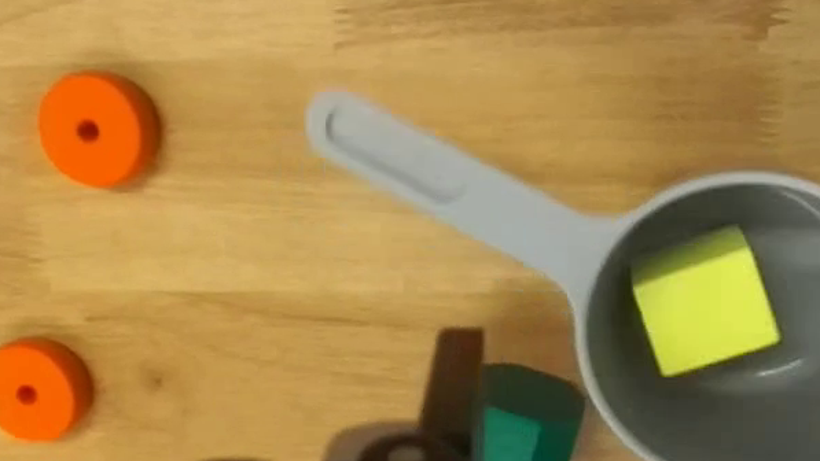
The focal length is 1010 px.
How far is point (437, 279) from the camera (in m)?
0.32
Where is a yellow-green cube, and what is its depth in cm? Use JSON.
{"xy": [709, 310], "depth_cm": 28.0}
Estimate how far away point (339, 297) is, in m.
0.33
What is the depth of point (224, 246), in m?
0.33
